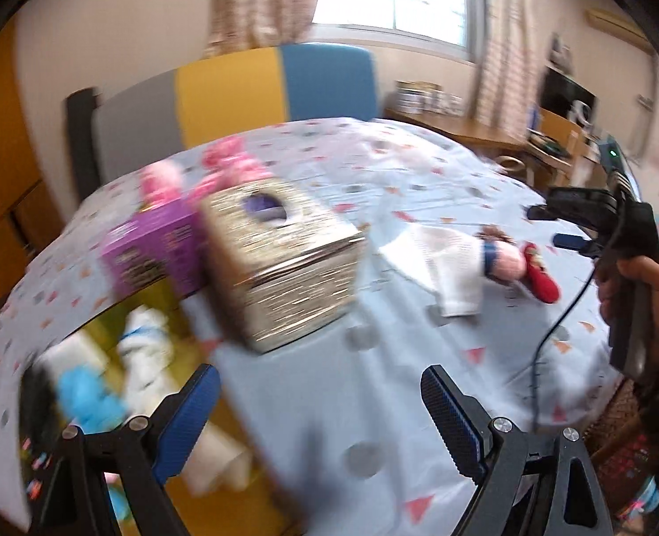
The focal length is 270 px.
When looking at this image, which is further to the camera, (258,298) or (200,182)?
(200,182)

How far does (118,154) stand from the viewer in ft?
2.391

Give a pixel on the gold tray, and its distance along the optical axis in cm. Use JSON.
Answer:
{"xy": [114, 308], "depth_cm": 23.2}

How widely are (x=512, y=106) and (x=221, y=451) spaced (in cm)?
187.9

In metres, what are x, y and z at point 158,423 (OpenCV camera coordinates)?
(-0.053, 0.047, 0.062)

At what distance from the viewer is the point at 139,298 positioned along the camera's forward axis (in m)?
0.249

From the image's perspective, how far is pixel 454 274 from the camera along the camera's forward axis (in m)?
0.322

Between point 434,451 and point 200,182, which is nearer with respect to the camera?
point 434,451

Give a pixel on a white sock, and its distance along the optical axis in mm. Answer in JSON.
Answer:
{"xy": [144, 340], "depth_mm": 208}

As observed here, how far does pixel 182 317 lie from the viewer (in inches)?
11.17

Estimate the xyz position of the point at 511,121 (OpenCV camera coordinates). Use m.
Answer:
(1.093, -0.902, 1.192)

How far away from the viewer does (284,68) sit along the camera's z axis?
792 mm

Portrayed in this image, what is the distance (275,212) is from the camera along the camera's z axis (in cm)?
25.1

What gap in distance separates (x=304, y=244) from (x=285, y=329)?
7.9 cm

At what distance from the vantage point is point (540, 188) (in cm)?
154.9

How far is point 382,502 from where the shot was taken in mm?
146

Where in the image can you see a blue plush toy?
[87, 397]

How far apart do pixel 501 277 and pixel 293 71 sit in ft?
3.111

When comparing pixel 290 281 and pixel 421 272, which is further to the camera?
pixel 421 272

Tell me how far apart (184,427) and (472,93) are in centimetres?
193.2

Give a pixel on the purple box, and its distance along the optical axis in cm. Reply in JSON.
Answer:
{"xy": [154, 250], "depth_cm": 25.5}
